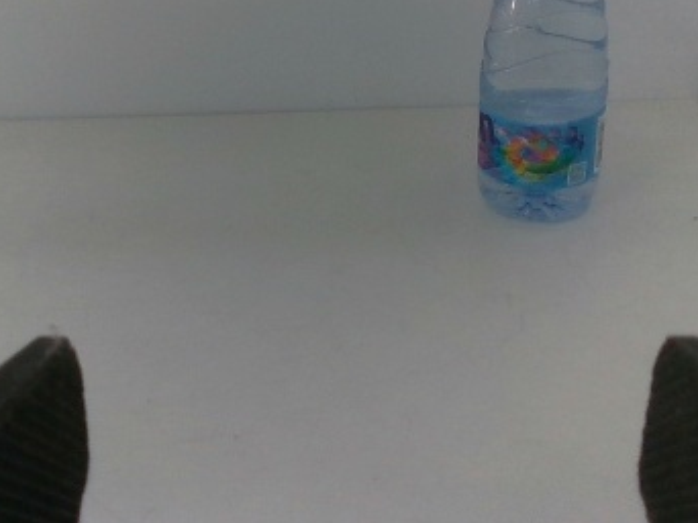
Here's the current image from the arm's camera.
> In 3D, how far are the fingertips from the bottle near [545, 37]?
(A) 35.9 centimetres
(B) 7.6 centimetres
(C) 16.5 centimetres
(A) 35.9 centimetres
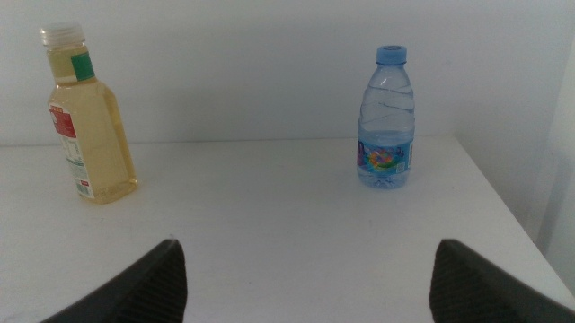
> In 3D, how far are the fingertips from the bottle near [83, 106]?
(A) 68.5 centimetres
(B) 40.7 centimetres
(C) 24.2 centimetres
(B) 40.7 centimetres
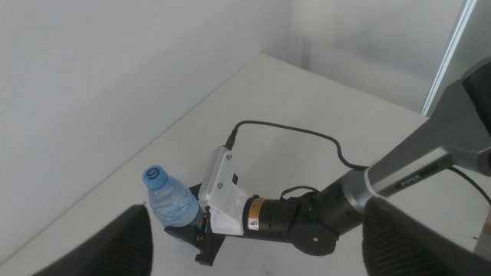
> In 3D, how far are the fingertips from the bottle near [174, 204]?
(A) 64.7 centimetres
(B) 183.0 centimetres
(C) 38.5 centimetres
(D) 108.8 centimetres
(C) 38.5 centimetres
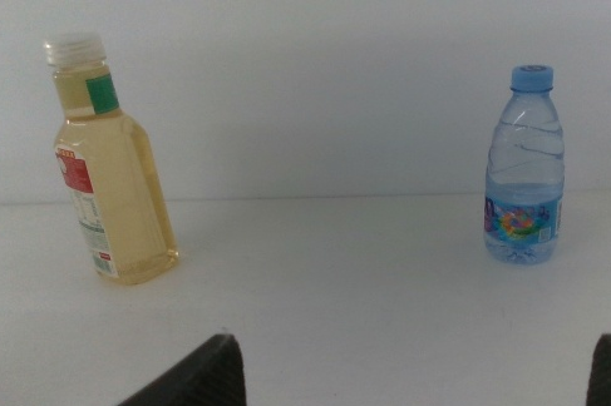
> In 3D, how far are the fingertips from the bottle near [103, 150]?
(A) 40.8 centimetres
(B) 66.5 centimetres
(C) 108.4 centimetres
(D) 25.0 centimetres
(A) 40.8 centimetres
